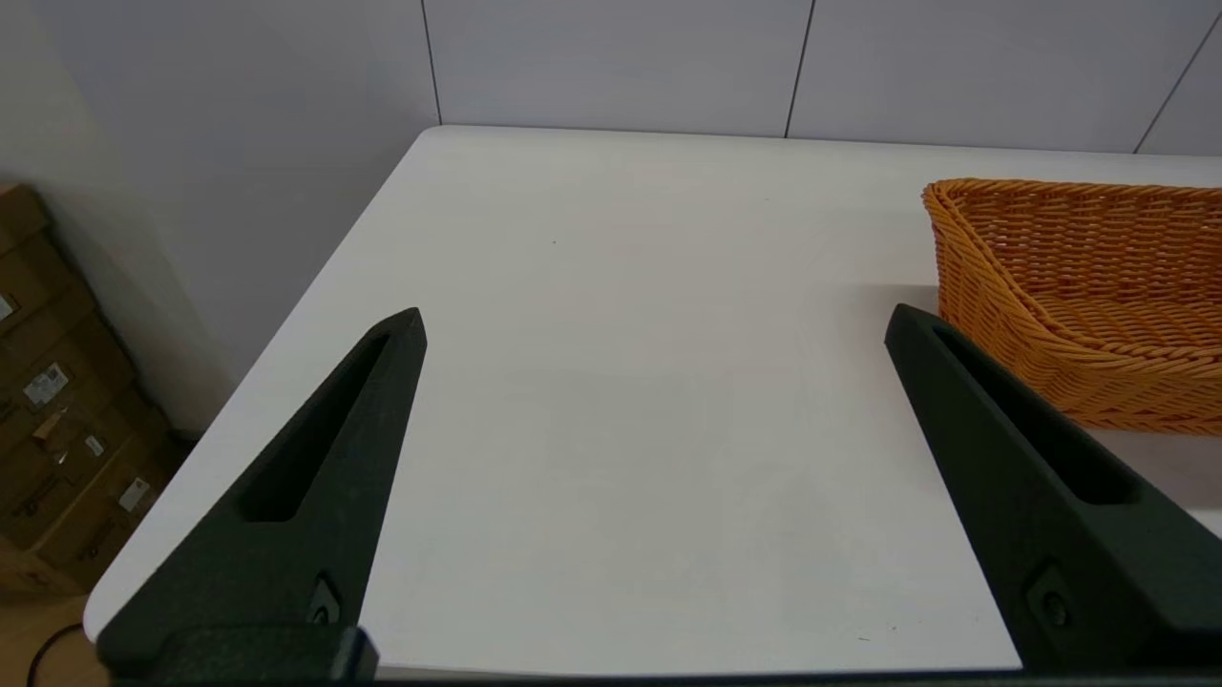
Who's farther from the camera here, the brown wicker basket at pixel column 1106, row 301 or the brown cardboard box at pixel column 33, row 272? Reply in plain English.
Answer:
The brown cardboard box is farther.
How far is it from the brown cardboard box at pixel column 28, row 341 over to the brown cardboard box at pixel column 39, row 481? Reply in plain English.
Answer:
Roughly 20.2 centimeters in a straight line.
